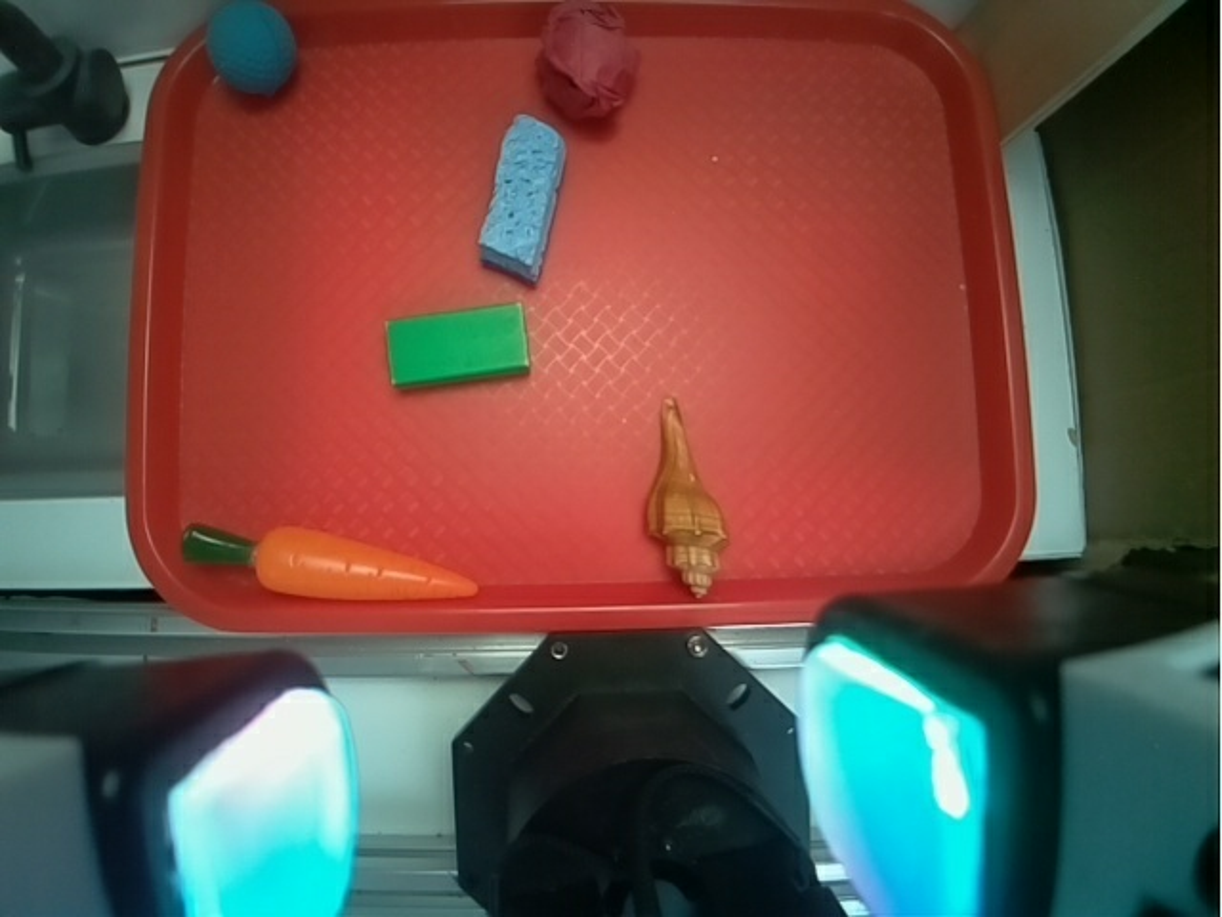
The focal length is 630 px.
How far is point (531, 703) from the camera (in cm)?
26.5
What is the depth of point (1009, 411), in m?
0.280
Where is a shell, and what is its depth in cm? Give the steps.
Pixel: (682, 507)
Edge pixels: (646, 514), (708, 489)
Apparent size = √((708 - 646)² + (514 - 489)²) = 67 px
Actual size ≈ 2.8 cm
Depth = focal length × actual size / apparent size = 630 × 2.8 / 67 = 26.3 cm
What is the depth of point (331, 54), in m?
0.295
